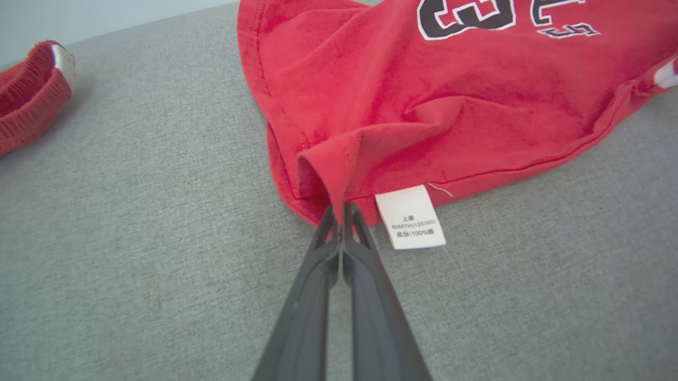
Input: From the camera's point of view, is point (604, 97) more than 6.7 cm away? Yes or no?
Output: Yes
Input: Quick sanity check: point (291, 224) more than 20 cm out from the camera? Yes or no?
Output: No
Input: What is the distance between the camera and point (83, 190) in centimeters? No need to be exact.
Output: 15 cm
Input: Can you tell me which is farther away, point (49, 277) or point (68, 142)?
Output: Point (68, 142)
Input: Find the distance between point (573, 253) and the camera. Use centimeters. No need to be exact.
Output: 13 cm
